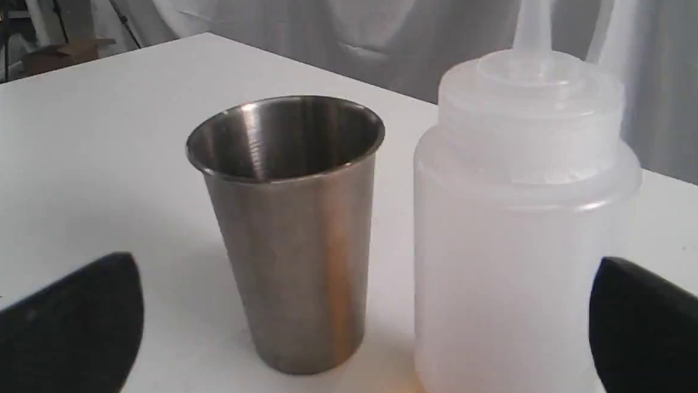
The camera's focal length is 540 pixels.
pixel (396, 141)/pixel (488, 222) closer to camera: Pixel (488, 222).
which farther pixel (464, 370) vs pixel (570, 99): Pixel (464, 370).
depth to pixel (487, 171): 15.9 cm.
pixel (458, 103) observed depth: 16.0 cm.
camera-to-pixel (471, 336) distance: 18.4 cm.
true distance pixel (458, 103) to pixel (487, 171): 2.2 cm.
